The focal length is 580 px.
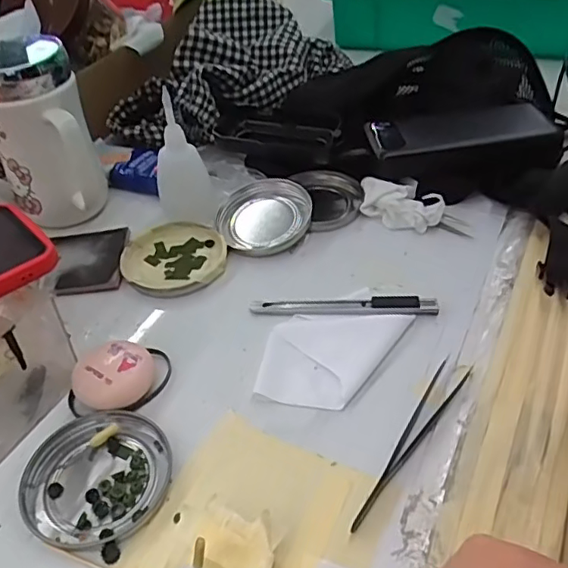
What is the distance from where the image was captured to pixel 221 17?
0.65 m

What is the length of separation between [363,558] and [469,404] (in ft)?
0.37

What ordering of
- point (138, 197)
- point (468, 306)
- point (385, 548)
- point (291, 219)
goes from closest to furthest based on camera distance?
point (385, 548)
point (468, 306)
point (291, 219)
point (138, 197)

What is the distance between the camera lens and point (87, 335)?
40.1 cm

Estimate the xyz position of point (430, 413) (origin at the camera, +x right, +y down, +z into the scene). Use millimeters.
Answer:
(84, 75, 334)

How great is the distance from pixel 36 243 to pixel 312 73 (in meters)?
0.41

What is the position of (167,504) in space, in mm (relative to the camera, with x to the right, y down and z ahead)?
(-61, 116, 302)

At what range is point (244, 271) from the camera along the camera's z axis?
436 millimetres

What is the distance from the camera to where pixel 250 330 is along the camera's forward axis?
0.39m

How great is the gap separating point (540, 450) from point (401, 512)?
0.08 m

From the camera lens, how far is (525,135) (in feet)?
1.54

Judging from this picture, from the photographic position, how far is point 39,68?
42.4 cm

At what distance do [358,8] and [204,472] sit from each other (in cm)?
61.2

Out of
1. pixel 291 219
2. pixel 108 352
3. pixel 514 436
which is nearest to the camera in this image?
pixel 514 436

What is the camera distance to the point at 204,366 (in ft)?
1.22

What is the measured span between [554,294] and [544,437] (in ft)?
0.33

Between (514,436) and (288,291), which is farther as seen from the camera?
(288,291)

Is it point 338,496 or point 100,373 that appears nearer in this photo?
point 338,496

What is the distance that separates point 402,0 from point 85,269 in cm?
49.0

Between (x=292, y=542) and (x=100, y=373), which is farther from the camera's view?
(x=100, y=373)

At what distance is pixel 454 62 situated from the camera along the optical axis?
56.0 cm

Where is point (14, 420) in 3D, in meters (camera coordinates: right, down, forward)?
(-0.158, 0.080, 0.336)

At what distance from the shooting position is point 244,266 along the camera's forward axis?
0.44 meters
